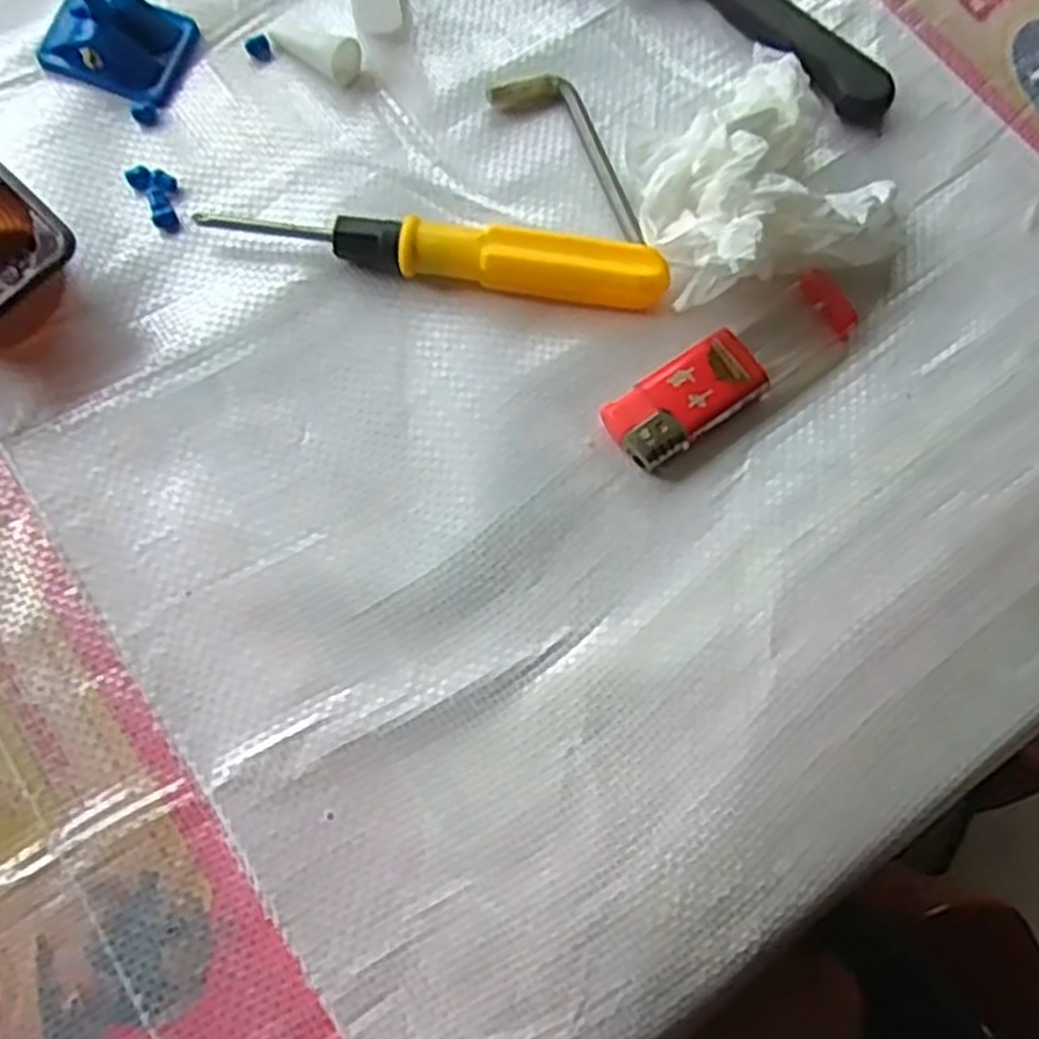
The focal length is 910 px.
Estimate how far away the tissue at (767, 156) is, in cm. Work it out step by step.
Opposite edges: (647, 242), (891, 180)
True span across the view ≈ 7.7 cm
Span in the image = sqrt((891 - 647)^2 + (242 - 180)^2) = 252 px
Depth = focal length * true span / span in the image = 910 * 7.7 / 252 = 27.8 cm
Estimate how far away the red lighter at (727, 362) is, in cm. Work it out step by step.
Opposite edges: (617, 446), (843, 291)
True span across the view ≈ 8.2 cm
Span in the image = sqrt((843 - 617)^2 + (446 - 291)^2) = 274 px
Depth = focal length * true span / span in the image = 910 * 8.2 / 274 = 27.2 cm
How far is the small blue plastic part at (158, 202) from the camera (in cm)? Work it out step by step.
Opposite edges: (134, 166), (176, 233)
True span across the view ≈ 2.6 cm
Span in the image = sqrt((176 - 134)^2 + (233 - 166)^2) = 79 px
Depth = focal length * true span / span in the image = 910 * 2.6 / 79 = 29.9 cm
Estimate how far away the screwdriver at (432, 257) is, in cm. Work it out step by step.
Opposite edges: (194, 215), (670, 284)
True span across the view ≈ 14.8 cm
Span in the image = sqrt((670 - 194)^2 + (284 - 215)^2) = 481 px
Depth = focal length * true span / span in the image = 910 * 14.8 / 481 = 28.0 cm
